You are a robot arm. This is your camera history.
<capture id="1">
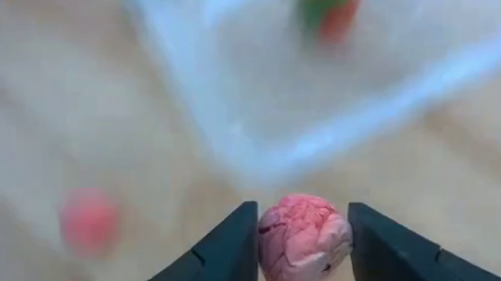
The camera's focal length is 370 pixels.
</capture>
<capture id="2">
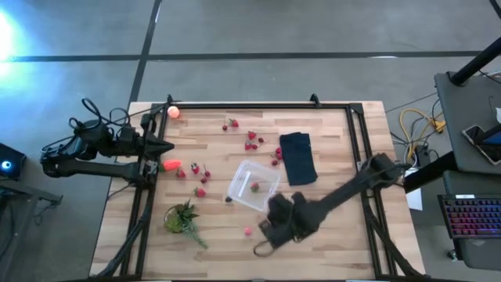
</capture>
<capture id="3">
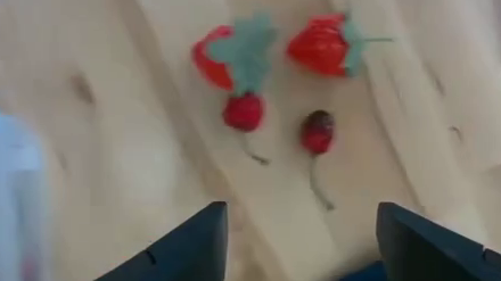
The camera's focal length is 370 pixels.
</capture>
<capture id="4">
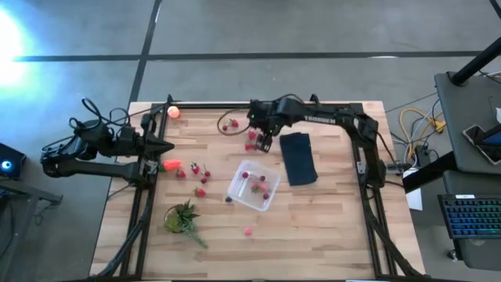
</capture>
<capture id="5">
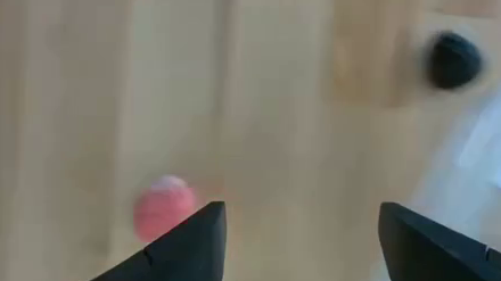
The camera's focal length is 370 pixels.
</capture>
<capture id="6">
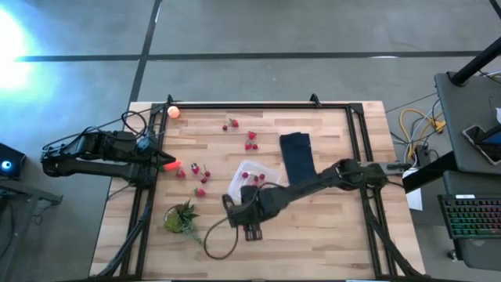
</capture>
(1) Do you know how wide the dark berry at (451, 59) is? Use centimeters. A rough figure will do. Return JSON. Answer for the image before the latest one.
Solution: {"value_cm": 3}
